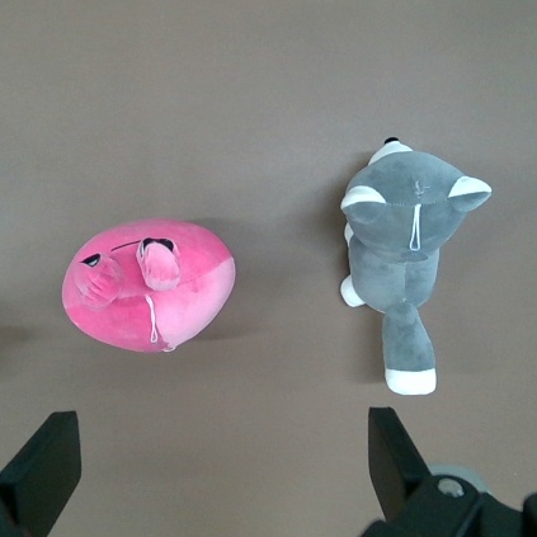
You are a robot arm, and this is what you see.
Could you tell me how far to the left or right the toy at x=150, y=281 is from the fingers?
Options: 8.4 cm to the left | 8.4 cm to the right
8.4 cm to the left

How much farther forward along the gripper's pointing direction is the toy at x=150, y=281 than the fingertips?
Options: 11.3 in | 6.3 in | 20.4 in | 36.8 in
11.3 in

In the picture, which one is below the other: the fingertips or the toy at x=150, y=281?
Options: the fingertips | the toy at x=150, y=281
the fingertips

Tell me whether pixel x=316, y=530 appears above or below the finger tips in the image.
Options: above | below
below

